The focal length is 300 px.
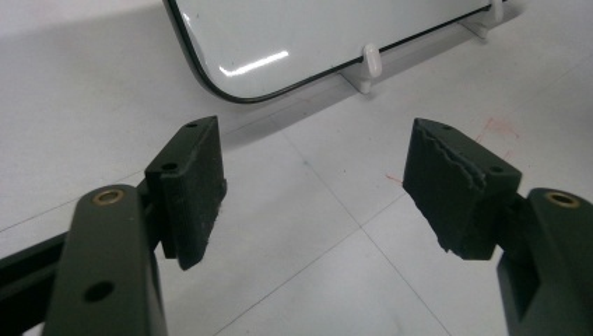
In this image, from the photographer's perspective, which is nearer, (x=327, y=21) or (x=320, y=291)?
(x=320, y=291)

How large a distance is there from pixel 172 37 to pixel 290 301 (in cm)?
20.1

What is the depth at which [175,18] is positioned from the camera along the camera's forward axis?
13.8cm

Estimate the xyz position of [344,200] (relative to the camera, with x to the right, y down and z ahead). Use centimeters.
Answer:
(2.8, 1.9, 17.4)

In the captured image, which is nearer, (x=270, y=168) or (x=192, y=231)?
(x=192, y=231)

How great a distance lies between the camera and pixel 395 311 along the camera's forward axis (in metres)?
0.145

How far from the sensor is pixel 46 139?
0.164 m

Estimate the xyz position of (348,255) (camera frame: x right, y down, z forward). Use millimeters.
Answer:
(28, 46, 157)

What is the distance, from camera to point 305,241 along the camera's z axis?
6.18 inches

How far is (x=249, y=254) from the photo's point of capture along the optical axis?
14.9 cm

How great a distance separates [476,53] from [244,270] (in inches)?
11.17

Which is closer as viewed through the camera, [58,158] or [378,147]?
[58,158]

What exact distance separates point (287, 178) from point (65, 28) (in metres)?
0.192

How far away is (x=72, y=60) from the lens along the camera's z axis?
7.74 inches

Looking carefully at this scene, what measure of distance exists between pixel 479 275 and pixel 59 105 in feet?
0.843

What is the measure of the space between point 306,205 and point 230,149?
0.056 meters

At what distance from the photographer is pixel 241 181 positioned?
17.0cm

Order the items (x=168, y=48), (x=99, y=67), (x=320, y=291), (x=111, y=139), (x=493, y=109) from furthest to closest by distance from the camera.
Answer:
(x=493, y=109) → (x=168, y=48) → (x=99, y=67) → (x=111, y=139) → (x=320, y=291)

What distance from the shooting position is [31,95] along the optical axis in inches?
6.97

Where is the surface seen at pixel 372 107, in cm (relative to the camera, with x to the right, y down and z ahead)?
(5.6, -4.4, 21.9)

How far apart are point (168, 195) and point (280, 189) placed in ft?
0.324

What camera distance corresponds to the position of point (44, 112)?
0.565ft

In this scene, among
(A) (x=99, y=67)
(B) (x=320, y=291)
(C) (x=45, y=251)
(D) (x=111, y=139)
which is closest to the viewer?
(C) (x=45, y=251)
